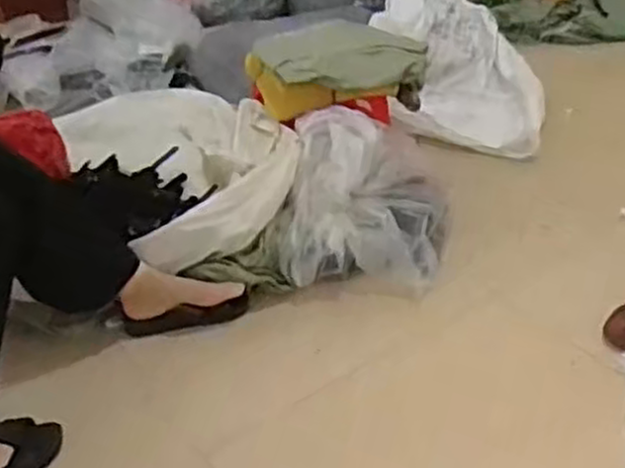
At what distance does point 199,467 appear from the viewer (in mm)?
1132

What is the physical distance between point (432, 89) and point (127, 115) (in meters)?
0.79

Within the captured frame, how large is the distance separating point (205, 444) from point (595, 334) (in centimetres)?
63.8

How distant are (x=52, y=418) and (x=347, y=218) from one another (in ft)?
1.93

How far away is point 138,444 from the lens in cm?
117.1

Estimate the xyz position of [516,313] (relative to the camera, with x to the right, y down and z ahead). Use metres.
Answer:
(0.349, 0.135, 1.333)

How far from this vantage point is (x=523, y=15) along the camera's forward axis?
233.8cm

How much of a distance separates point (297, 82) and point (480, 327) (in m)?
0.64

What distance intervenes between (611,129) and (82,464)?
1.45 meters

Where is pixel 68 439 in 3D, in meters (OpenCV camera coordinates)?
(-0.349, 0.295, 1.171)

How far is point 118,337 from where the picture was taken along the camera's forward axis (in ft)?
4.63

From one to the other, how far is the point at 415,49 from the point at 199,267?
2.314ft

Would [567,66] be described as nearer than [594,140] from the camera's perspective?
No

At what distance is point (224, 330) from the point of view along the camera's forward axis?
1361 mm

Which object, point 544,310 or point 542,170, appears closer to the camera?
point 544,310

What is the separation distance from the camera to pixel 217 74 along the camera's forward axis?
7.494 ft

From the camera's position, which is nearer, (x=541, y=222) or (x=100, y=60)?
(x=541, y=222)

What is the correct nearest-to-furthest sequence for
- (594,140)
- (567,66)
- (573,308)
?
1. (573,308)
2. (594,140)
3. (567,66)

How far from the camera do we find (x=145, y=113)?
66.80 inches

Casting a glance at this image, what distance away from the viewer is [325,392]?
4.068ft

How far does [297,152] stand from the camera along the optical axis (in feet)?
5.01

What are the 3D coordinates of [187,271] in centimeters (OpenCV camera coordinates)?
(-21.8, 6.5, 140.2)

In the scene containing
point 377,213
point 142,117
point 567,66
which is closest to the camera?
point 377,213
